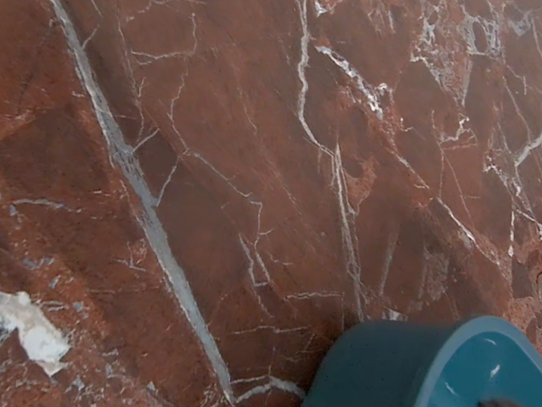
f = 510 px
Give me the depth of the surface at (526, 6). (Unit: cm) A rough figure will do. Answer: 38 cm.
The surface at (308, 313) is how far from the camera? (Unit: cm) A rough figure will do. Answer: 24 cm.
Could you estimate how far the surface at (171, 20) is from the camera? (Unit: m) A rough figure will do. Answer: 0.20 m.
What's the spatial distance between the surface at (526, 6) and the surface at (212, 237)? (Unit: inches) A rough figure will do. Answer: 12 in.
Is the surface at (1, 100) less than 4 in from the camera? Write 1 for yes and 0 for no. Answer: 0
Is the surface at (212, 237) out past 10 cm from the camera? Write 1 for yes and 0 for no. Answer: 1
